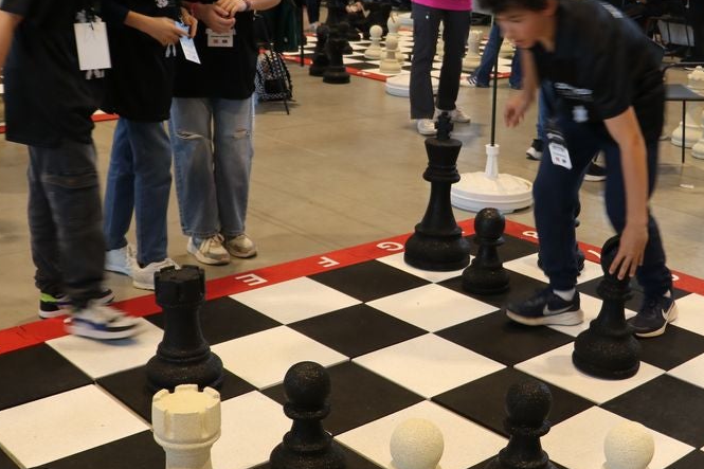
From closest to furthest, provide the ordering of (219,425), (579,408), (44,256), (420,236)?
(219,425) < (579,408) < (44,256) < (420,236)

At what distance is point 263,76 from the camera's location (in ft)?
20.4

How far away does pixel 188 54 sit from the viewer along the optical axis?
3182mm

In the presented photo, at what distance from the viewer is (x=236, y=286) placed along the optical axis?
341cm

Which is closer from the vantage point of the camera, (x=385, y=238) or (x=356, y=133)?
(x=385, y=238)

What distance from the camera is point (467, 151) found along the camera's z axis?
5283 mm

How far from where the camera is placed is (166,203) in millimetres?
3360

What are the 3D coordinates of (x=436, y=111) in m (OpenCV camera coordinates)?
(0.50, -0.72, 6.01)

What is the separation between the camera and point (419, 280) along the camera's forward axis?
3480 millimetres

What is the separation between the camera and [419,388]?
2.69 m

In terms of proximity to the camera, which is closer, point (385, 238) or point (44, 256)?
point (44, 256)

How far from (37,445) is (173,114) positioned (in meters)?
1.33

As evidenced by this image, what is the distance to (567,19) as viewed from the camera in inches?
96.5

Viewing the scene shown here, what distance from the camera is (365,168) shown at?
4955 mm

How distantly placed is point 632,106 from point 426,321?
92 cm

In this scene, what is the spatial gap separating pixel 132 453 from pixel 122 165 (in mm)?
1185

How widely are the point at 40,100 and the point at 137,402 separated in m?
0.83

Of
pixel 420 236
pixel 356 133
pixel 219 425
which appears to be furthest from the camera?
pixel 356 133

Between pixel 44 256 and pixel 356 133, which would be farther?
pixel 356 133

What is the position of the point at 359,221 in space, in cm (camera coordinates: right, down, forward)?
(3, -5, 414)

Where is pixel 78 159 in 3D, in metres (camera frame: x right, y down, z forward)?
(-0.74, -0.20, 2.86)

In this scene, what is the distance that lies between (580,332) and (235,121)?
1.34 metres

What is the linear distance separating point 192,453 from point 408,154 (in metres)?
3.40
